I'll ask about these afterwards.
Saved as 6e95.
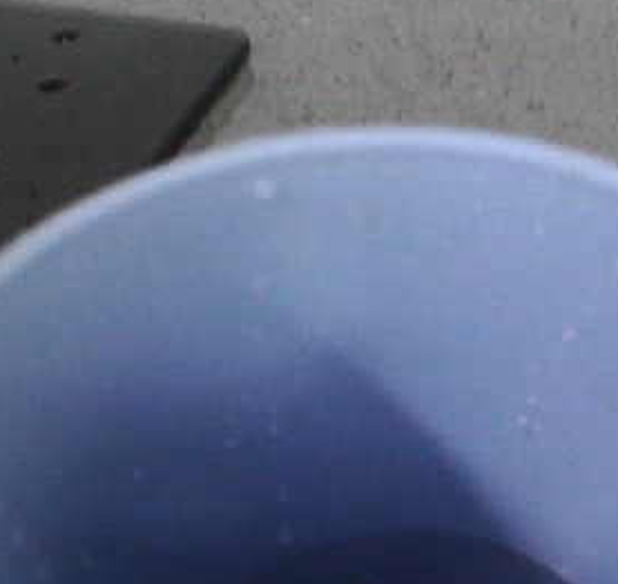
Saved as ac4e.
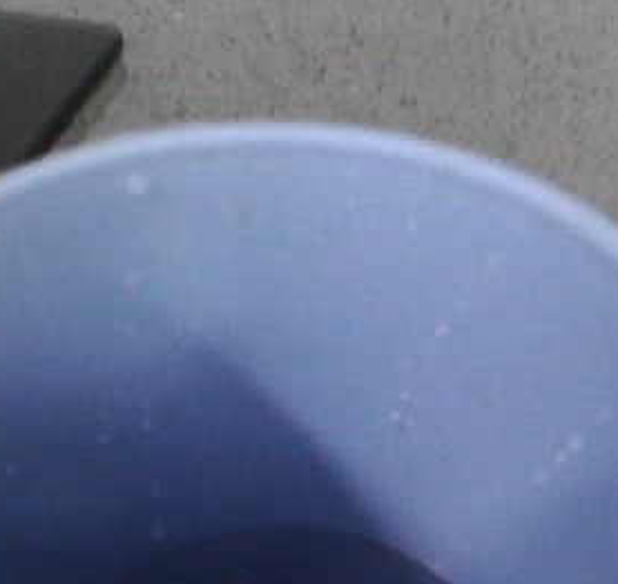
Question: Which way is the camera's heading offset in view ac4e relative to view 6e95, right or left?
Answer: Right

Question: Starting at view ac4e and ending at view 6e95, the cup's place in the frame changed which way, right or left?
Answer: Right

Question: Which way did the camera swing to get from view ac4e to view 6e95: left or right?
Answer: Left

